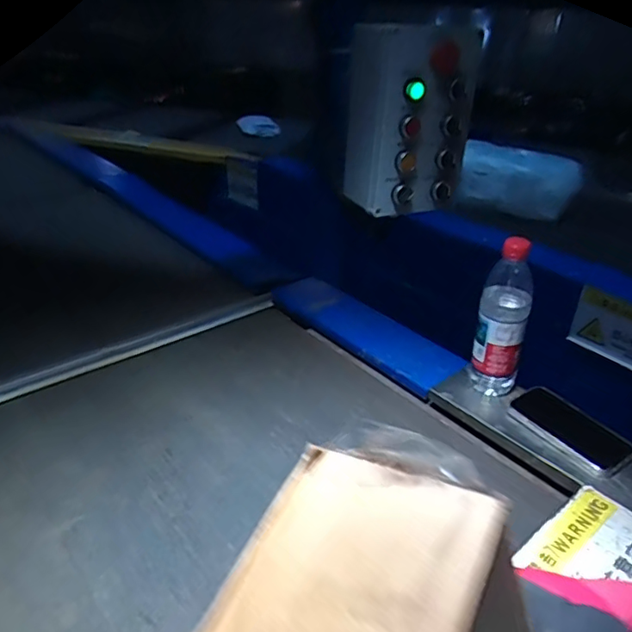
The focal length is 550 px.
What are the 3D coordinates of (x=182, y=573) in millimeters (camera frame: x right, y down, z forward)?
(-138, 265, 568)

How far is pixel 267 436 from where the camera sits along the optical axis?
749 mm

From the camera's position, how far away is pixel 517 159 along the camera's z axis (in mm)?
1441

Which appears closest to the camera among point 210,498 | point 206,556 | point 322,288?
point 206,556

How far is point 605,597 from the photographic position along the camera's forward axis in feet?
1.037

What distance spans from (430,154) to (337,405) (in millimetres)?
385

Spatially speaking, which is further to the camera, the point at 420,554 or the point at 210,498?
the point at 210,498

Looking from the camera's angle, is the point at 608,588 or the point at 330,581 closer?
the point at 330,581

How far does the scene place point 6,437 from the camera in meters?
0.727

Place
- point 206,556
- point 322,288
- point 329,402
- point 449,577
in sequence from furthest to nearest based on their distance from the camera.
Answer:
1. point 322,288
2. point 329,402
3. point 206,556
4. point 449,577

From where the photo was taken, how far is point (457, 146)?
0.786 meters

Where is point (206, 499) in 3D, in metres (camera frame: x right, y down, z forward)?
(-0.131, 0.219, 0.654)

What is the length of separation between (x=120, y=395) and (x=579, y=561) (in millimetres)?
617

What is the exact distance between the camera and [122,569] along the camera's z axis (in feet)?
1.875

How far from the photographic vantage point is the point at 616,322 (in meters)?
1.085

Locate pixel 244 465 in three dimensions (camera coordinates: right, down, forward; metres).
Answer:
(-0.091, 0.191, 0.704)

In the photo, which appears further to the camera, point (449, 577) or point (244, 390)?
point (244, 390)

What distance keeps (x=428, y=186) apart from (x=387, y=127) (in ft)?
0.367

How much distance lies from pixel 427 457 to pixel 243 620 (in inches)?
21.53

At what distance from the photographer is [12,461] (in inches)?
27.12

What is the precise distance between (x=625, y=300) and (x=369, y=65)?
0.685m

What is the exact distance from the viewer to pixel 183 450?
2.359ft

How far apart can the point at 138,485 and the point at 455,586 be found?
569 mm
